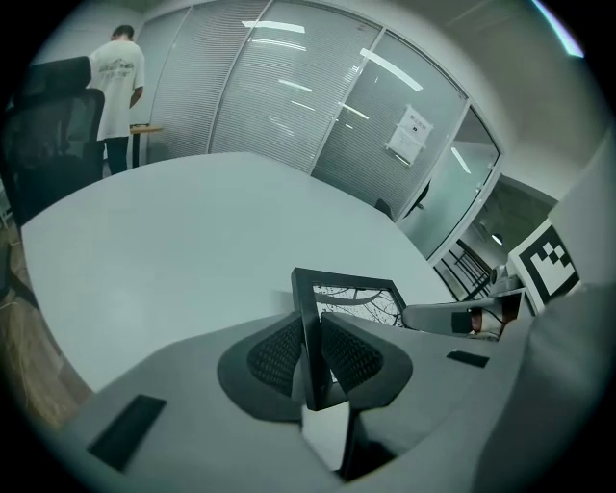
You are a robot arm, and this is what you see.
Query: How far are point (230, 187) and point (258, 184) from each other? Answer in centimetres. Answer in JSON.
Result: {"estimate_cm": 10.3}
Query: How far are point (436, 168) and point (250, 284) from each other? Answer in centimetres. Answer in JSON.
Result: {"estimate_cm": 201.1}
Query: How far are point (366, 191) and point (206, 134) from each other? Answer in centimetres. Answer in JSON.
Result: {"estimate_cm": 183.5}
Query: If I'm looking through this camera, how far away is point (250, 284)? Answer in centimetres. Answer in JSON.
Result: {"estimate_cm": 15.6}
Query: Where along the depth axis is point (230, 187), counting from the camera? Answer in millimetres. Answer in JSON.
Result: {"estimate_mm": 316}
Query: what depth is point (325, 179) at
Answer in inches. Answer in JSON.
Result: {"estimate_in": 55.5}
